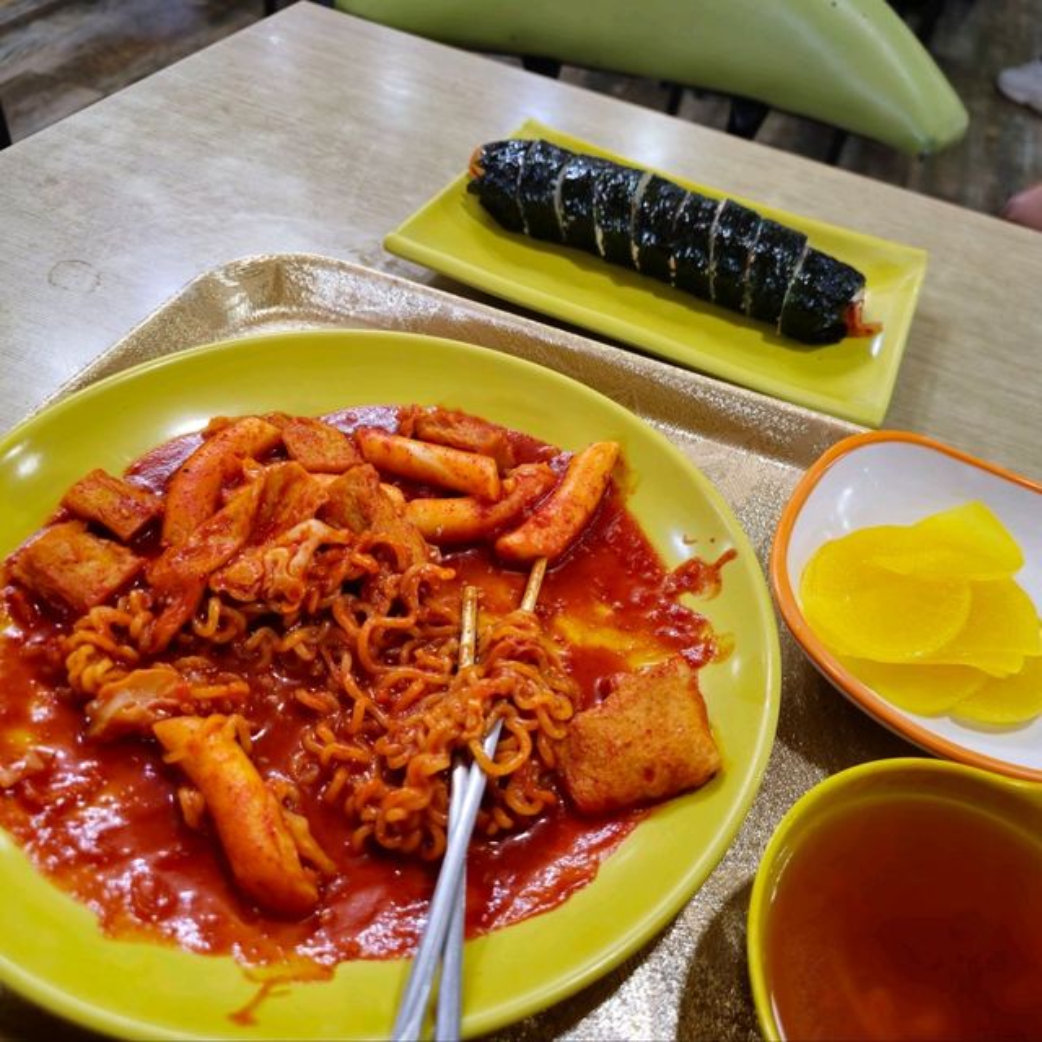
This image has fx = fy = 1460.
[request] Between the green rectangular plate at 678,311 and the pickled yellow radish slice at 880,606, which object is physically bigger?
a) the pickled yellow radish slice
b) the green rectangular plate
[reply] b)
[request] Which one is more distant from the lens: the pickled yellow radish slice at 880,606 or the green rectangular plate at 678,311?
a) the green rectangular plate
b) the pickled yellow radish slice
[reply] a)
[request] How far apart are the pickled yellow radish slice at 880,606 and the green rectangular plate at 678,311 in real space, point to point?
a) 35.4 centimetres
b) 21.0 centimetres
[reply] b)
